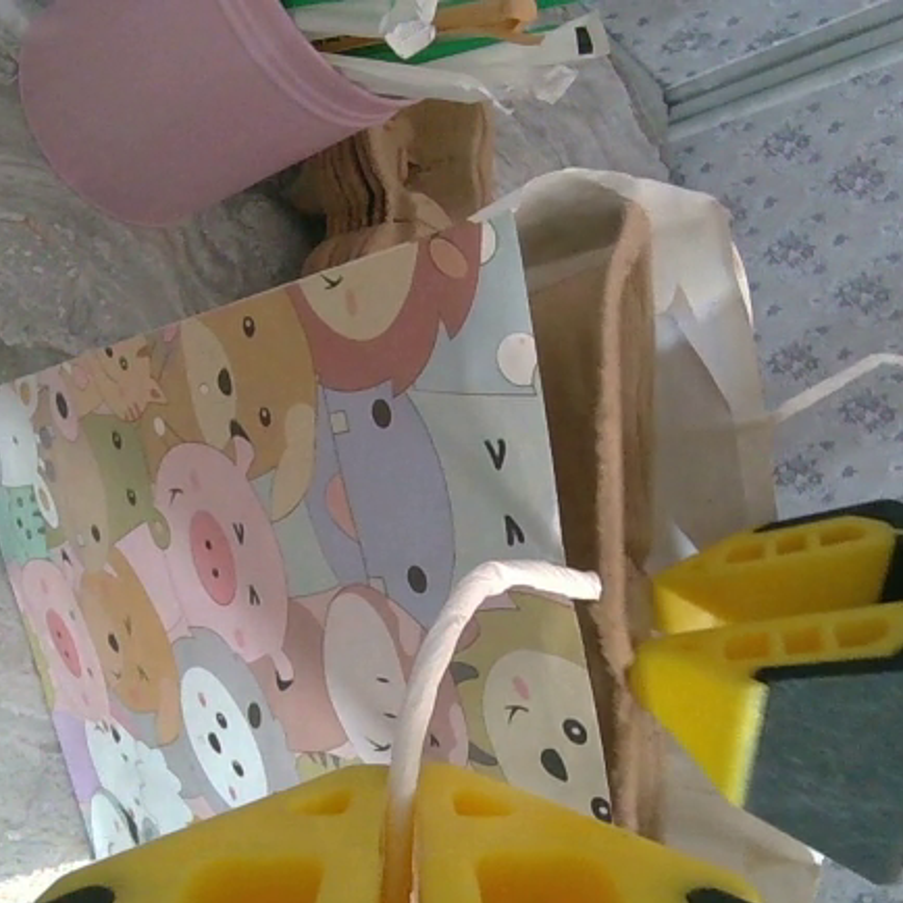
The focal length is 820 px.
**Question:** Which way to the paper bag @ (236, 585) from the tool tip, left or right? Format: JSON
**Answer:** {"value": "left"}

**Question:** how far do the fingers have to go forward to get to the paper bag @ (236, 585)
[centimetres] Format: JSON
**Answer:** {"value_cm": 11.8}

